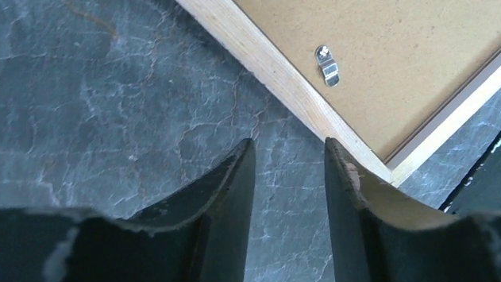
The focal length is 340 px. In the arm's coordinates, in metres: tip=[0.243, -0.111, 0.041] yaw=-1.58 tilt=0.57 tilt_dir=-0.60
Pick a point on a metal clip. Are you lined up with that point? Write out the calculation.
Metal clip: pixel (328, 65)
Spot straight below the gripper: (265, 111)
Gap right in the picture ≈ 0.030 m
Gap up in the picture ≈ 0.025 m
Picture right, in the arm's axes = (cos(yaw), sin(yaw)) = (cos(-1.58), sin(-1.58)) = (-0.009, -1.000)
Picture up, in the arm's axes = (-sin(yaw), cos(yaw)) = (1.000, -0.009)
Move = gap right × picture right + gap up × picture up = 0.030 × (-0.009, -1.000) + 0.025 × (1.000, -0.009) = (0.025, -0.030) m
Goal = tip + move = (0.243, -0.111) + (0.025, -0.030) = (0.268, -0.141) m
Distance to move = √(0.025² + (-0.030)²) = 0.039 m
Lined up (within 0.02 m)? 0.039 ≥ 0.02, so no
